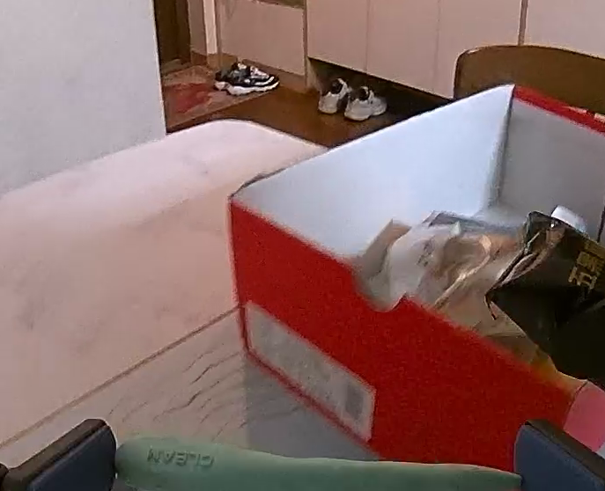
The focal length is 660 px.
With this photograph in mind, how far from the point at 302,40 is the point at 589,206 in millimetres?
2447

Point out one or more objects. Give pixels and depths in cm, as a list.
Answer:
- red shoe box [394,362]: 29.6 cm
- green stick [314,476]: 13.8 cm
- packet [561,274]: 17.8 cm

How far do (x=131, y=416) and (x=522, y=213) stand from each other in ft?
1.18

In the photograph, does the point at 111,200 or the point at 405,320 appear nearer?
the point at 405,320

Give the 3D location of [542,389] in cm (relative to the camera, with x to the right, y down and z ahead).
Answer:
(9.0, 5.3, 23.1)

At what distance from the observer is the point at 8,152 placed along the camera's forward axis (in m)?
1.22

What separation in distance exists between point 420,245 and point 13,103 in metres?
1.04

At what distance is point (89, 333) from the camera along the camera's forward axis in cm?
42.6

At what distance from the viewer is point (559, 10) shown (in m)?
1.86

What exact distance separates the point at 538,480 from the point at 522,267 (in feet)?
0.24

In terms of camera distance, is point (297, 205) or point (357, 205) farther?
point (357, 205)

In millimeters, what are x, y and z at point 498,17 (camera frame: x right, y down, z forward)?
(646, -763, 2036)

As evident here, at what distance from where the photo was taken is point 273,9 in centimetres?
280.3

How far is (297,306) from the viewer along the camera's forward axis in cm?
34.1

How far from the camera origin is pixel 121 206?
56.7cm

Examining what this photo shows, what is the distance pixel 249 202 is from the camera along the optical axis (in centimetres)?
35.9

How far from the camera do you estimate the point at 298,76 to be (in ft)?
9.46

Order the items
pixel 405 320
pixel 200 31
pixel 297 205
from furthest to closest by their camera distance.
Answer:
pixel 200 31
pixel 297 205
pixel 405 320
